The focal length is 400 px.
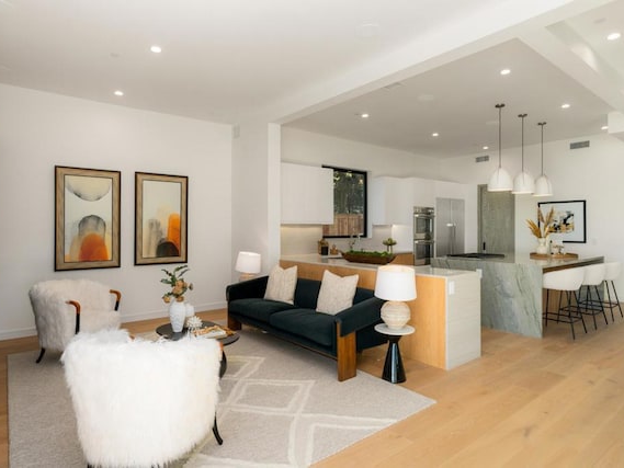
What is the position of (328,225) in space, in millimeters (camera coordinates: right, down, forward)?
(302, -162, 7440)

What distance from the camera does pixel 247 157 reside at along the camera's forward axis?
6288 mm

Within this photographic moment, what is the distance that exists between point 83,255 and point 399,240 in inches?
225

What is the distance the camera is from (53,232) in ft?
16.6

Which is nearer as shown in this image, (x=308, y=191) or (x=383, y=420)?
(x=383, y=420)

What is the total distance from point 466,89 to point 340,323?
3399 millimetres

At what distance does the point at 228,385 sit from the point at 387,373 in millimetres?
1421

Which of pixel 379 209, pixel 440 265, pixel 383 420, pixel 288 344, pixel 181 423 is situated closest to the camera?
pixel 181 423

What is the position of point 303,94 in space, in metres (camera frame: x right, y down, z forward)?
(-0.11, -1.79, 5.15)

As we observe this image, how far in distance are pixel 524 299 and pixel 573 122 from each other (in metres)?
3.40

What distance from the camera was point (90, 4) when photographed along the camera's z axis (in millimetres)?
3144

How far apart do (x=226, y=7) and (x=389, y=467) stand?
3.47 meters

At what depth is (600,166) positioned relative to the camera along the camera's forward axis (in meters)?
7.46

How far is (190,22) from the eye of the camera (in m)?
3.42

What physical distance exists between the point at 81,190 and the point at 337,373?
405 centimetres

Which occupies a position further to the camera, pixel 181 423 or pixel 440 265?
pixel 440 265

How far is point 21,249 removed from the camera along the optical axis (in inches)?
191

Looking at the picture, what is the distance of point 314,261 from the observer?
562cm

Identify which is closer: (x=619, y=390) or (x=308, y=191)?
(x=619, y=390)

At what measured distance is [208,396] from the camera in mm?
2202

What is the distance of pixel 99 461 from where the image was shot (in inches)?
80.0

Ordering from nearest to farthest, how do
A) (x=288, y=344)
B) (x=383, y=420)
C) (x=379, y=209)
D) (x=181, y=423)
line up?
(x=181, y=423), (x=383, y=420), (x=288, y=344), (x=379, y=209)

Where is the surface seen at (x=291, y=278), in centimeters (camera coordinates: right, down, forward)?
(-26, 57, 505)
